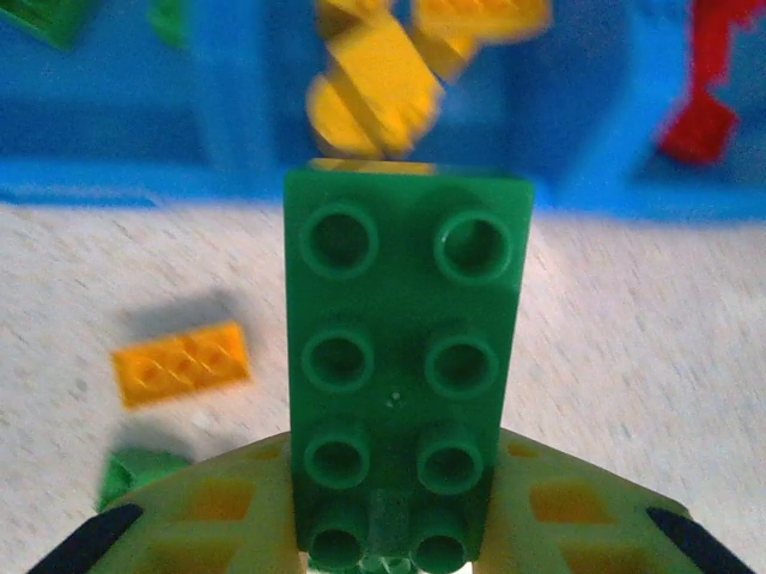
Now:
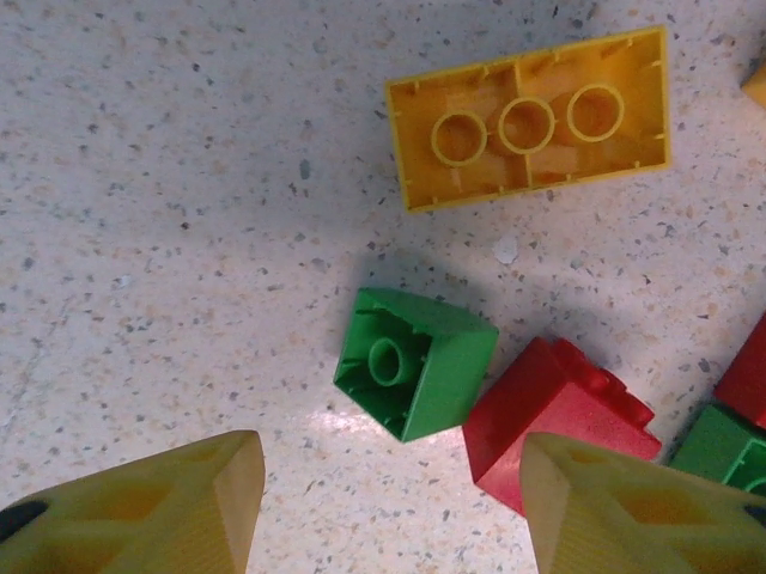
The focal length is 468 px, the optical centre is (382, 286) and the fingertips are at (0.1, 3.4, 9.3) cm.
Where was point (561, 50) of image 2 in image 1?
[196, 338]
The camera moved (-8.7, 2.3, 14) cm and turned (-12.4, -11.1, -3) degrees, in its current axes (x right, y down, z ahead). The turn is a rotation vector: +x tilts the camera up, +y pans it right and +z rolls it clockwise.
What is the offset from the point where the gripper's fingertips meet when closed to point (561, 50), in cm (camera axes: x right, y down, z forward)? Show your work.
In image 1: (196, 338)
Lens distortion: small
With the camera's turn undone = (196, 338) rotated by (12.4, 11.1, 3) degrees = (295, 229)
Disparity in x = 295 - 561 = -266 px
Pixels from centre = 295 - 382 = -87 px
Depth = (focal length × move right - pixels from centre × move ahead) / disparity = (468 × (-8.7) - (-87) × 14) / (-266) = (-4071.6 - (-1218)) / (-266) = -2853.6 / (-266) = 10.7 cm
Right of the camera = (x - centre x) × depth / focal length = (561 - 382) × 10.7 / 468 = 4.1 cm
Down from the camera = (y - centre y) × depth / focal length = (50 - 286) × 10.7 / 468 = -5.4 cm
From the fingertips = (right, down, depth) - fingertips = (4.1, -5.4, 10.7) - (0.1, 3.4, 9.3) = (4.0, -8.8, 1.4) cm
Would closing now pinch that exact spot? no
